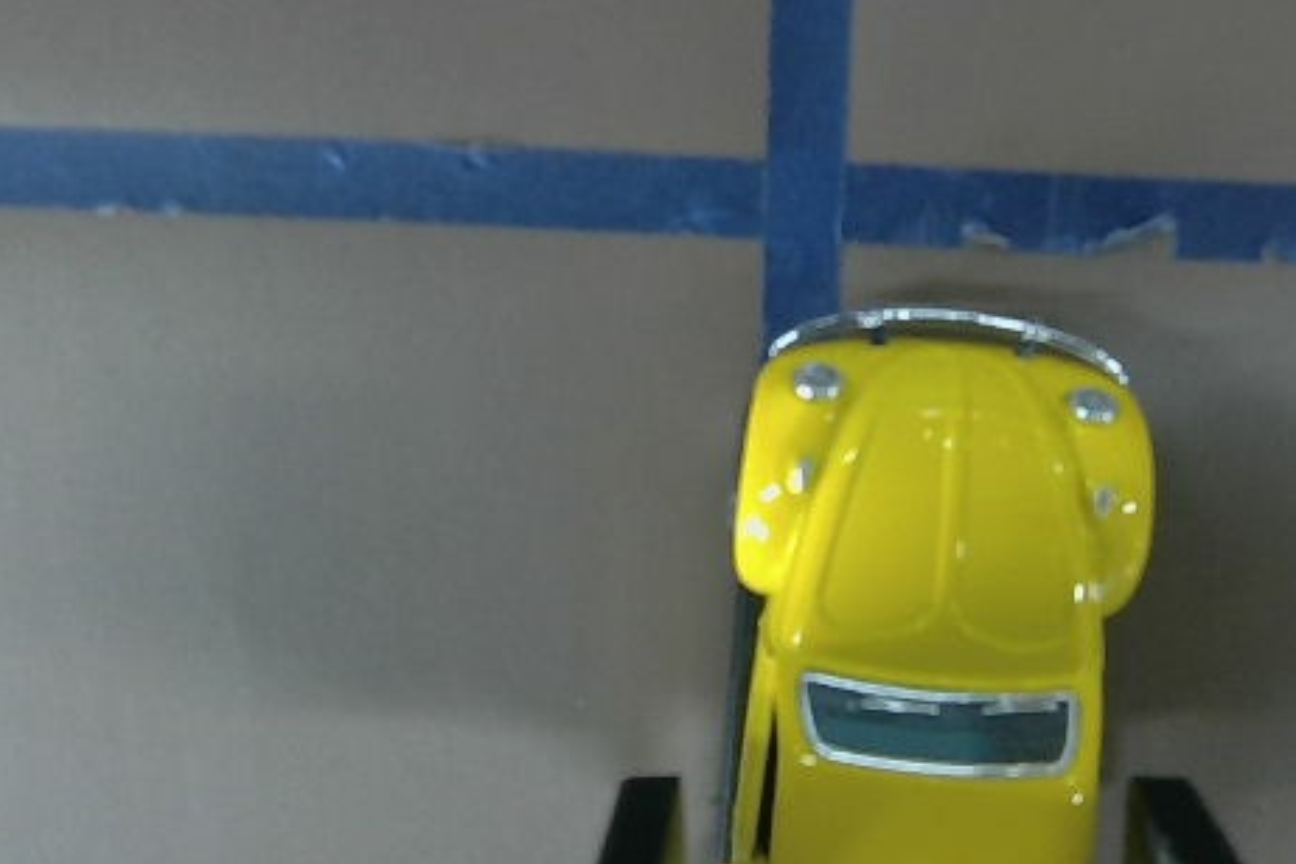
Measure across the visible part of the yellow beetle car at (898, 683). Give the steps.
Real size ≈ 3.8 cm
Edge pixels: (750, 674), (1100, 697)
Size in pixels = √((1100 − 750)² + (697 − 674)²) = 351 px
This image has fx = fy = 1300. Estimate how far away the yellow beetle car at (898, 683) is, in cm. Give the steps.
Depth = focal length × real size / size in pixels = 1300 × 3.8 / 351 = 14.1 cm
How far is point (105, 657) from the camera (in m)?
0.17
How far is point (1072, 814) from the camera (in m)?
0.13
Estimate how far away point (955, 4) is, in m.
0.16
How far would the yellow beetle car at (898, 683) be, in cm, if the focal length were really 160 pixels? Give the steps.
Depth = focal length × real size / size in pixels = 160 × 3.8 / 351 = 1.7 cm
